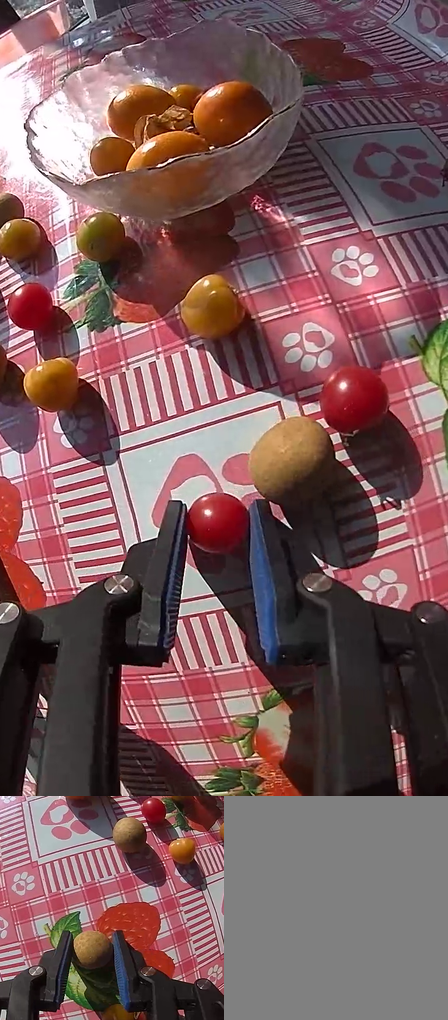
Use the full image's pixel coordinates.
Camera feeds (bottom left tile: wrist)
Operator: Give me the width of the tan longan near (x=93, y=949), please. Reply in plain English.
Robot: Edge to edge, the tan longan near (x=93, y=949) spans 0.023 metres.
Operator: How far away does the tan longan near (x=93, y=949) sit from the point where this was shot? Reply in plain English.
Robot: Measured from the camera, the tan longan near (x=93, y=949) is 0.105 metres away.
